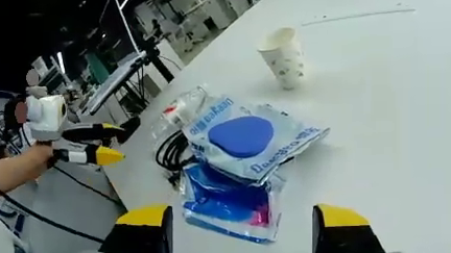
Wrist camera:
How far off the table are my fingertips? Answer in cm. 9
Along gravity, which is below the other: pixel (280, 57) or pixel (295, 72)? pixel (295, 72)
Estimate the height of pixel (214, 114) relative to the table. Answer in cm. 3
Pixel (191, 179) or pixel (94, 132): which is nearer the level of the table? pixel (191, 179)
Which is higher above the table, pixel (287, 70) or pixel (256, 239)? pixel (287, 70)
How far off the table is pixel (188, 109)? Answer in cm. 3
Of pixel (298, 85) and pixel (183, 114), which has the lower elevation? pixel (298, 85)
